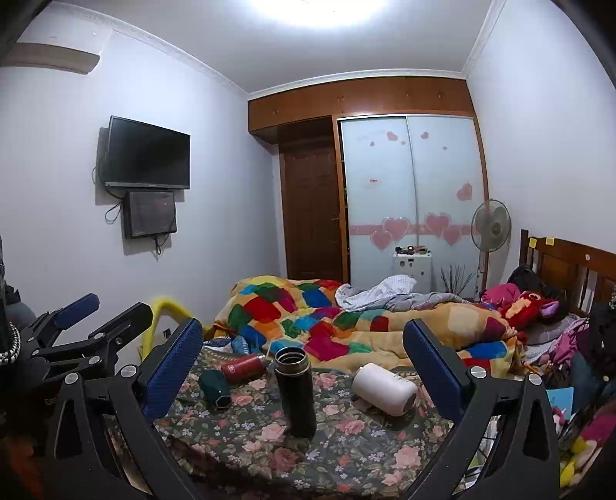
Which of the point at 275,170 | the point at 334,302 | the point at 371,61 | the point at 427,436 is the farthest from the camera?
the point at 275,170

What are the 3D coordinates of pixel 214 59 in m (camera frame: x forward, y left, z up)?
(1.494, 0.768, 1.745)

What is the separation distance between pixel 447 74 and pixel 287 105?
1825mm

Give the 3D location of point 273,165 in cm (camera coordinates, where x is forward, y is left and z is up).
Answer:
(307.2, 36.0, 121.4)

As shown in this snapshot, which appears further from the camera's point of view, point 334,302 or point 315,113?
point 315,113

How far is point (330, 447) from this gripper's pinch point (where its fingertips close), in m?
0.394

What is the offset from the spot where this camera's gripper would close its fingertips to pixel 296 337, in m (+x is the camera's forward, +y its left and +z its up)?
(0.859, 0.019, -0.322)

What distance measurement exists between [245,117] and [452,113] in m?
2.248

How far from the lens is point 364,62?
1.701 metres

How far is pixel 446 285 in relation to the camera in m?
2.000

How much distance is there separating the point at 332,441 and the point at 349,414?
0.267ft

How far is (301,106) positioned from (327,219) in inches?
55.77

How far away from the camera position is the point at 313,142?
9.383 feet

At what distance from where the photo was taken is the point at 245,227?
2492 millimetres

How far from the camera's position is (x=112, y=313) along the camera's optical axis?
3.358ft

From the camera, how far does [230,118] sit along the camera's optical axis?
209.6 cm

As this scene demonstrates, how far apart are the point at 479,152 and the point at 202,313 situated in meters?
2.975

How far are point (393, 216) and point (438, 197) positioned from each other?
498 mm

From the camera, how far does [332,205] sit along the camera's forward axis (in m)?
2.909

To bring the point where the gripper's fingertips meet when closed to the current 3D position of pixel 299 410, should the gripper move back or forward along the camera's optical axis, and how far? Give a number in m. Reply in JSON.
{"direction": "forward", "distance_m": 0.228}

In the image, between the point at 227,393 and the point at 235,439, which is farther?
the point at 227,393

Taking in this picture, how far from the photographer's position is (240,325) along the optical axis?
3.258ft

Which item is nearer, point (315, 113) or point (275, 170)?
point (315, 113)

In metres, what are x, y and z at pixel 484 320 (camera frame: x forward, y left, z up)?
(0.650, -0.670, -0.238)

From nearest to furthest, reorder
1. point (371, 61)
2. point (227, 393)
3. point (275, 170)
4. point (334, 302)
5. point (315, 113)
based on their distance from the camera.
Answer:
point (227, 393) → point (334, 302) → point (371, 61) → point (315, 113) → point (275, 170)

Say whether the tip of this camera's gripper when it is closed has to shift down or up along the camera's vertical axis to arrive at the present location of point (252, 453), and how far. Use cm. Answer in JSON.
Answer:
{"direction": "down", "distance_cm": 34.6}

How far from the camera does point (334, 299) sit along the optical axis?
4.241 feet
